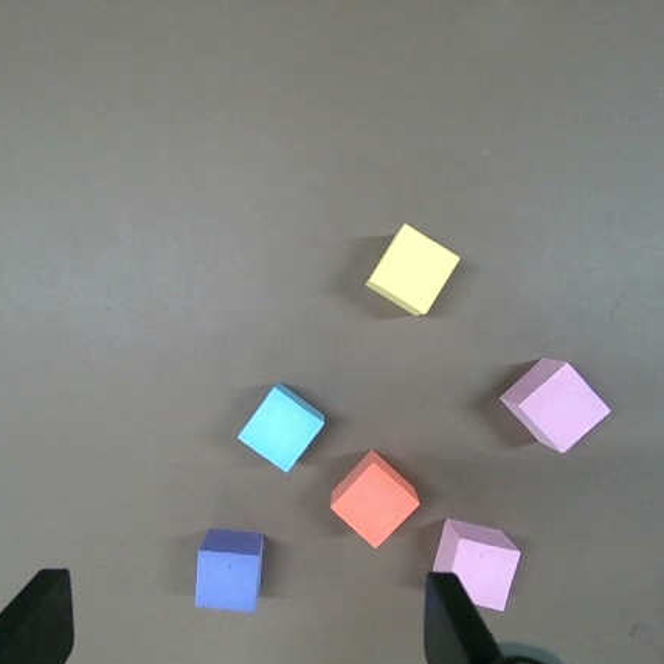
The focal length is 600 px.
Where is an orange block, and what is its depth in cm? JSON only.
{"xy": [376, 500], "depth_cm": 57.4}
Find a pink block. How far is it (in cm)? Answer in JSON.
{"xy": [478, 554], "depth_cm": 57.4}
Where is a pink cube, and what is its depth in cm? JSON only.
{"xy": [551, 399], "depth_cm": 55.6}
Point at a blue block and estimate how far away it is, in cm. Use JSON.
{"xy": [286, 422], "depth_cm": 57.4}
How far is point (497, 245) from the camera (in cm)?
60.4
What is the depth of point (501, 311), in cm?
61.0
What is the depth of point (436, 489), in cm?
63.2
